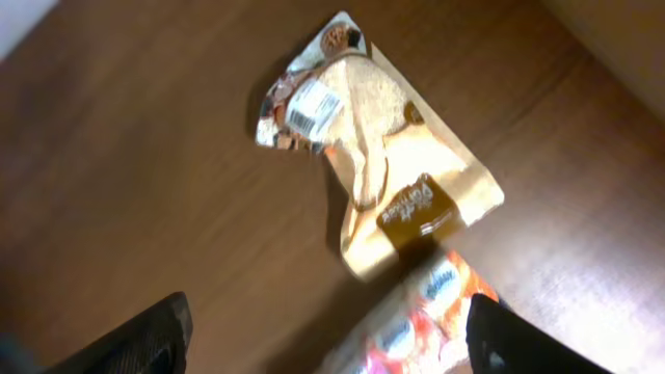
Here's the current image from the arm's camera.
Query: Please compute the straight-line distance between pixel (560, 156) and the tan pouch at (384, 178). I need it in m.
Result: 0.173
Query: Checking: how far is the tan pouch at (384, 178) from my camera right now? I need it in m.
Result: 0.302
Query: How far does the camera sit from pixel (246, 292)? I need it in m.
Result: 0.335
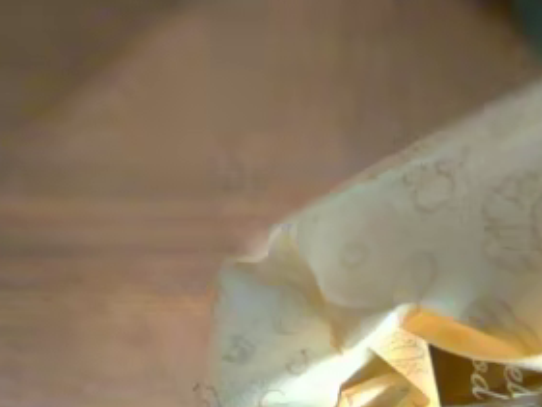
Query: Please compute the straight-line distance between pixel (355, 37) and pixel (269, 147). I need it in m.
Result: 0.058
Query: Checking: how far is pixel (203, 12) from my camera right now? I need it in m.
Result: 0.237
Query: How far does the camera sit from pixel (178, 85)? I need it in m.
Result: 0.232
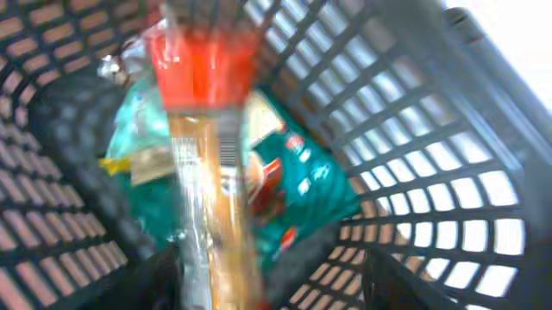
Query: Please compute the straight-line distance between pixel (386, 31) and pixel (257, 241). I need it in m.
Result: 0.217
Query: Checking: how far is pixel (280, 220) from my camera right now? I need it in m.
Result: 0.289
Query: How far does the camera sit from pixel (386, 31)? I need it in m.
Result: 0.204
